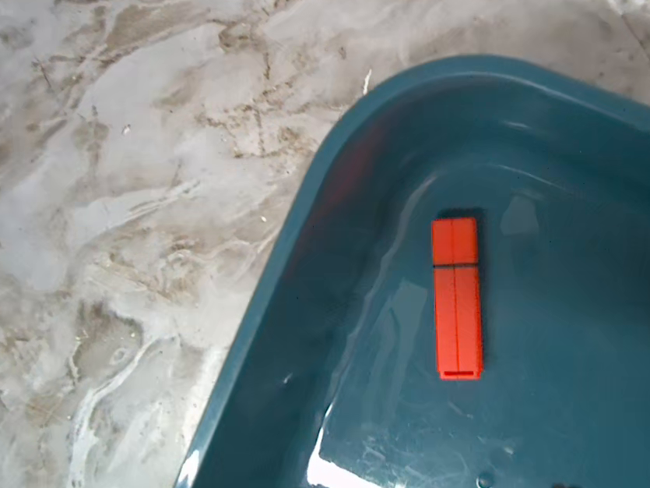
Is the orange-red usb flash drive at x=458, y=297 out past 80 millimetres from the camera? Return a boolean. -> true
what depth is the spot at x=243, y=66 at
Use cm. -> approximately 23.4 centimetres
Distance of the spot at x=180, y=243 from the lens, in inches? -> approximately 9.5 inches
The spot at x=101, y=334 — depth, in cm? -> approximately 25.5 centimetres
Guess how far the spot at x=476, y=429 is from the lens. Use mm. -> approximately 190 millimetres
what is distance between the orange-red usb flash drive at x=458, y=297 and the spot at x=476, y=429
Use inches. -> approximately 1.8 inches
